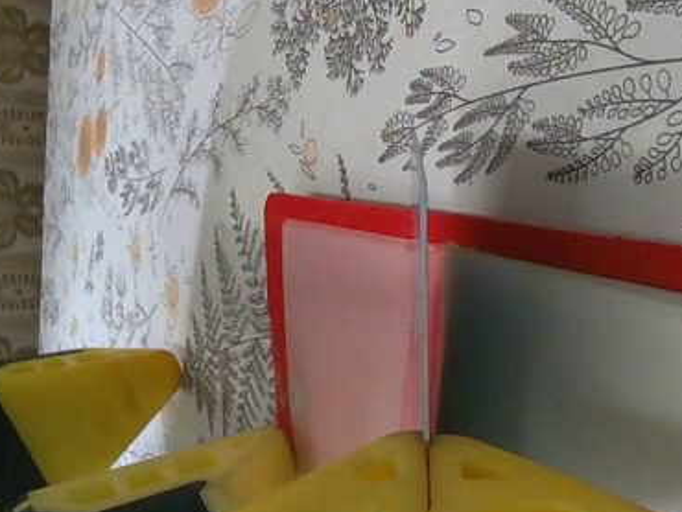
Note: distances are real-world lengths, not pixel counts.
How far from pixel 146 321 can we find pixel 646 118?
0.269 metres

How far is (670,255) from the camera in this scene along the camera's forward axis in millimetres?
98

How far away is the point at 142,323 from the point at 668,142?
0.915 feet

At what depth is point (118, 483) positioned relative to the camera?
0.566 ft

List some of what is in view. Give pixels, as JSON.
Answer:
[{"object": "credit card", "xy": [424, 293]}]

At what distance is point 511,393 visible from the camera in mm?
122

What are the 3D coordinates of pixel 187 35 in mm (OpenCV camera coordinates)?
(-61, -89, 291)

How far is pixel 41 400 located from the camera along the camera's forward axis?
10.38 inches

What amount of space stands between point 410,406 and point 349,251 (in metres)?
0.037

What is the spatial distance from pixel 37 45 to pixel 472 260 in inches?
24.47

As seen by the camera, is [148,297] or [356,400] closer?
[356,400]

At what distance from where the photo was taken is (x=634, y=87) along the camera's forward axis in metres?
0.106

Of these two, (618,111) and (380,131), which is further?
(380,131)

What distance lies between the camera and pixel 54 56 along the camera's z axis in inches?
22.01

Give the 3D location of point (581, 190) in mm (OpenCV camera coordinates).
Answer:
(40, -11, 116)

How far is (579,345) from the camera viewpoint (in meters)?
0.107

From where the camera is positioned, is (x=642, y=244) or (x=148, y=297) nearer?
(x=642, y=244)

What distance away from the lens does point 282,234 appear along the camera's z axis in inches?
7.48
